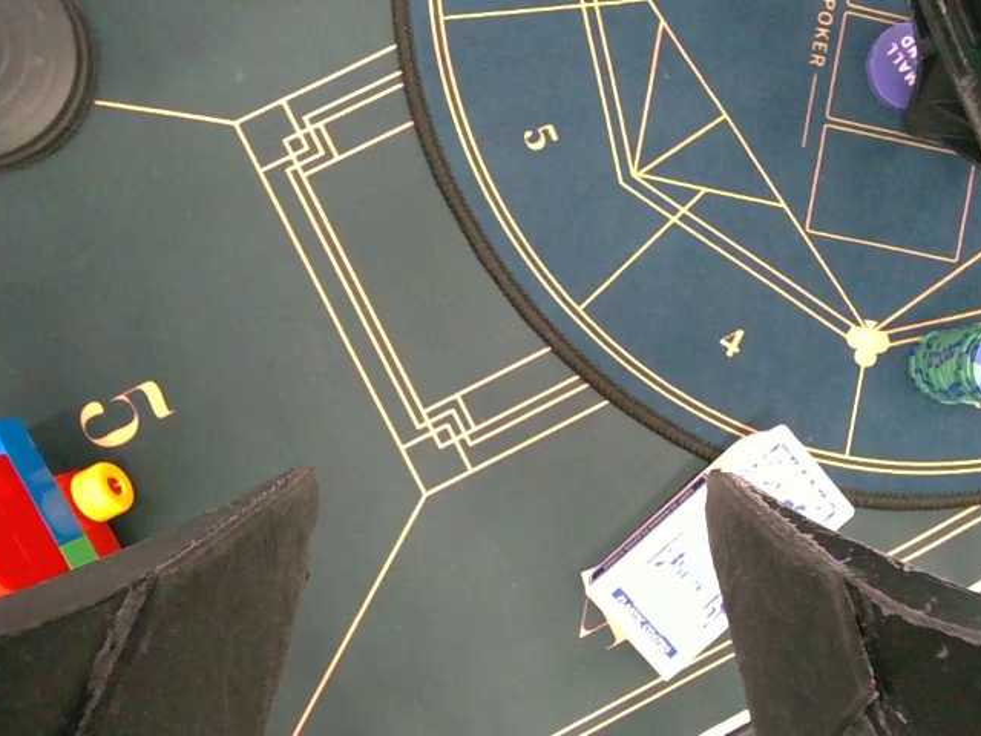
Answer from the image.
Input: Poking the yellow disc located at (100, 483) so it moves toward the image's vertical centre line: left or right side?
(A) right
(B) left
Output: (B)
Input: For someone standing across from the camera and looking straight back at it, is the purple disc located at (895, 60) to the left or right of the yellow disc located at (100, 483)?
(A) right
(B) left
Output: (B)
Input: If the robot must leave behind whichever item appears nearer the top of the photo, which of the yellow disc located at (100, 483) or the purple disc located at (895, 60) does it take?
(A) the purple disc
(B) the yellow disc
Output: (B)
